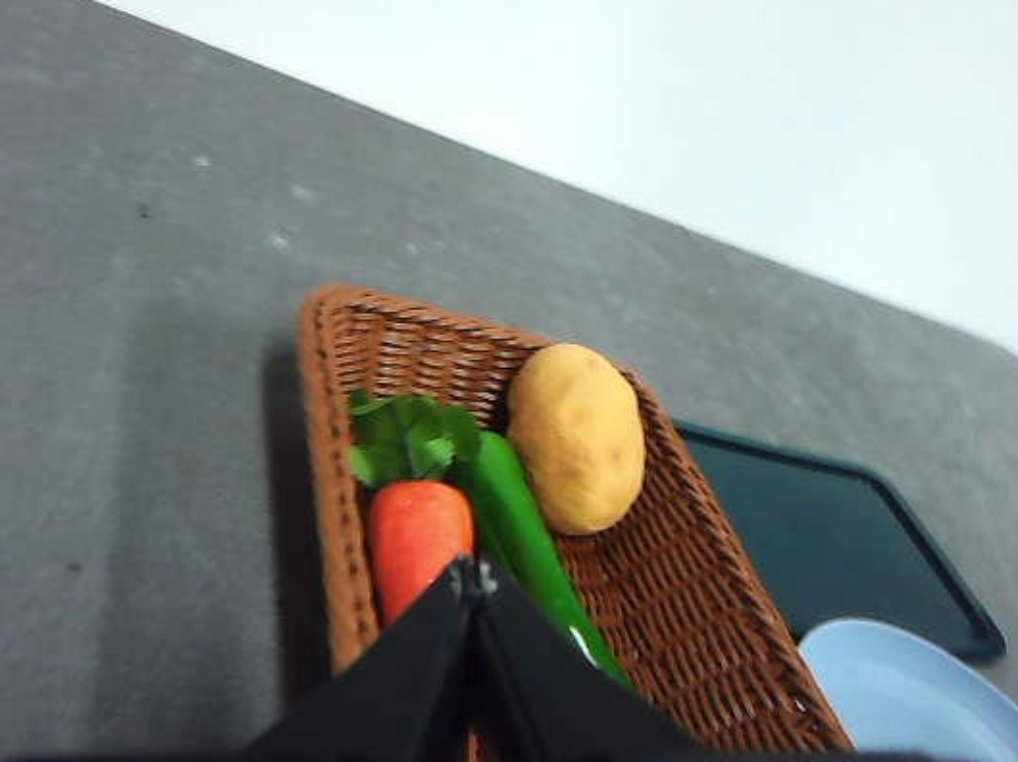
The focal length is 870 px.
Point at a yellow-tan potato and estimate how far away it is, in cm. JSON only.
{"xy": [576, 426], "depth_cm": 39.2}
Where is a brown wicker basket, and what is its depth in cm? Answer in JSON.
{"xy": [674, 595], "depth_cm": 38.6}
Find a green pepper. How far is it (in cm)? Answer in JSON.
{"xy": [516, 537], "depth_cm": 36.2}
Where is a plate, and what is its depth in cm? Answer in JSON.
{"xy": [901, 695], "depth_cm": 46.1}
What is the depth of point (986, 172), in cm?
93.6
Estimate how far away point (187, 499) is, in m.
0.35
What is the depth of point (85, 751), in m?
0.26
